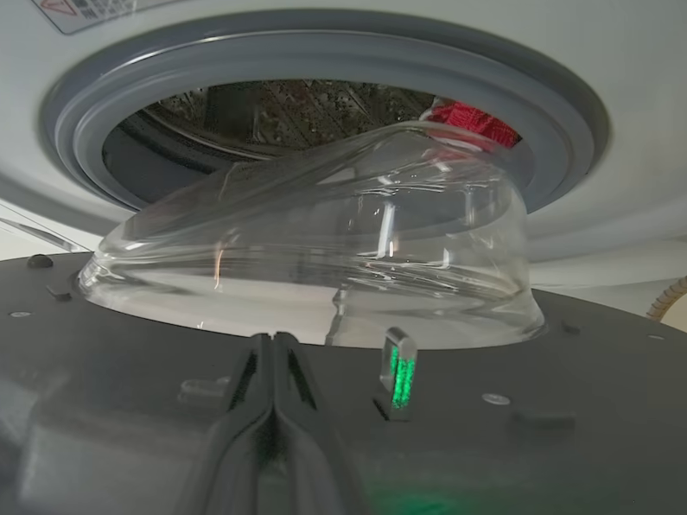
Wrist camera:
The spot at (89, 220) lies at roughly 31.9 cm from the camera.
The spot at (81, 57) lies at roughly 14.2 cm from the camera.
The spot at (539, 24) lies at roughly 13.0 cm from the camera.
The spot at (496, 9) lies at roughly 12.7 cm from the camera.
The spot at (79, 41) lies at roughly 13.5 cm from the camera.
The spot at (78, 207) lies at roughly 29.8 cm from the camera.
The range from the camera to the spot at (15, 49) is 13.5 cm.
